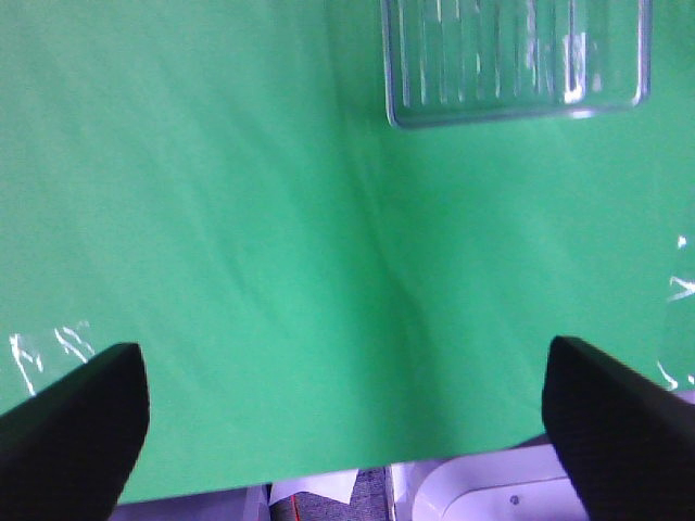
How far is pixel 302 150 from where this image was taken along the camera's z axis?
31.7 centimetres

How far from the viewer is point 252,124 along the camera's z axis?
0.313 metres

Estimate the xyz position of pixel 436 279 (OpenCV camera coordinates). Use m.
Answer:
(0.057, 0.027, 0.337)

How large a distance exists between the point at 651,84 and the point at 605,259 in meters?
0.109

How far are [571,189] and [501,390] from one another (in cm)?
13.7

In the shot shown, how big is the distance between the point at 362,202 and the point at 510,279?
107 mm

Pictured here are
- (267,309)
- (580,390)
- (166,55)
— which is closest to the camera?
(580,390)

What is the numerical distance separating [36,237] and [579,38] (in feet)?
1.106

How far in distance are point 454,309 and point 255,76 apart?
187 mm

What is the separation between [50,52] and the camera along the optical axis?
29.8 centimetres

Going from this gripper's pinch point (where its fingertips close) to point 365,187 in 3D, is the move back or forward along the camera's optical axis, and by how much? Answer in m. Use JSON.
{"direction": "forward", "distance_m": 0.203}

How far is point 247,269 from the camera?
328 millimetres

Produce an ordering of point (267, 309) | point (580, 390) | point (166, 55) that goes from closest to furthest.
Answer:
1. point (580, 390)
2. point (166, 55)
3. point (267, 309)

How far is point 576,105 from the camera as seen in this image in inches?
12.73

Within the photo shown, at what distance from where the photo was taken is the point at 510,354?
1.147 feet

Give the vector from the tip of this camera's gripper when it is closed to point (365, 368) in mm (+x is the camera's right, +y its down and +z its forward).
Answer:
(13, 53, 224)

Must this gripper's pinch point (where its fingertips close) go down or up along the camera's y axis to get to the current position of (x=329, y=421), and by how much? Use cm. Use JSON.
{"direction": "down", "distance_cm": 8.8}

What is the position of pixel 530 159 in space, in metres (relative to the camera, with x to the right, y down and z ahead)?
(0.113, -0.047, 0.328)

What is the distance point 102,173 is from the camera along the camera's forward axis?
312mm

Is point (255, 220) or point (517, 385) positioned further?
point (517, 385)

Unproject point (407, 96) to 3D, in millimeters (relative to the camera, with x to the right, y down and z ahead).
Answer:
(37, -83, 315)

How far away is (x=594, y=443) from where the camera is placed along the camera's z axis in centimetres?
10.2

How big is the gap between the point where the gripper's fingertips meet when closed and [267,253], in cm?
21.3

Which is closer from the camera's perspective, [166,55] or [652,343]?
[166,55]

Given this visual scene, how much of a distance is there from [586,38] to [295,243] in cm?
20.9

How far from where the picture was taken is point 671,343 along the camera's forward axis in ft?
1.168
